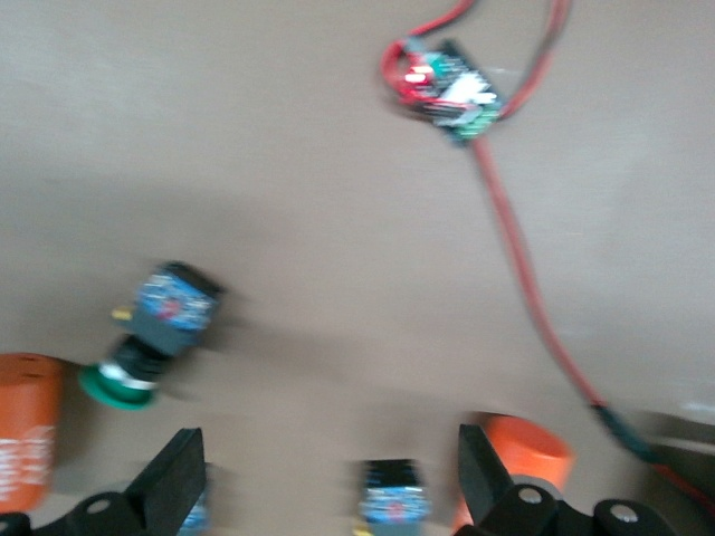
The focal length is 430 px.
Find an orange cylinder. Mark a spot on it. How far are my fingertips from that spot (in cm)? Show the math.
Where the fingertips would meet: pixel (333, 436), depth ≈ 16.4 cm
Orange cylinder: pixel (30, 376), depth ≈ 23.3 cm
Ahead = object depth - fingertip depth = 23.3 - 16.4 = 6.9 cm
Right of the fingertips ≈ -16.9 cm
Down from the fingertips ≈ -0.6 cm
Straight-line distance = sqrt(ahead^2 + right^2 + down^2) = sqrt(6.9^2 + (-16.9)^2 + (-0.6)^2) = 18.3 cm
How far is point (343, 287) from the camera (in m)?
0.259
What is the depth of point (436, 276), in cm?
26.2
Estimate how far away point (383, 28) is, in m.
0.234
